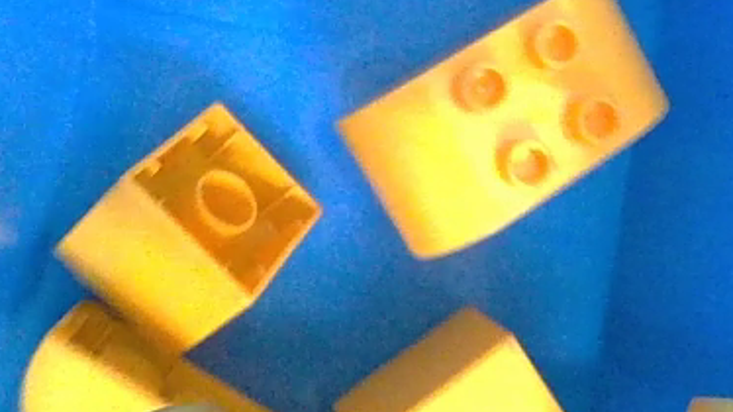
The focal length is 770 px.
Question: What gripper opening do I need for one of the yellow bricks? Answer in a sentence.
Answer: Width-wise, one of the yellow bricks comes in at 32 mm.

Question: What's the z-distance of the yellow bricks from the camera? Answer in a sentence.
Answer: The camera depth at the yellow bricks is 141 mm.

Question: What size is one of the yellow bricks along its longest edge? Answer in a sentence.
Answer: Measured along its longest side, one of the yellow bricks is about 57 mm.

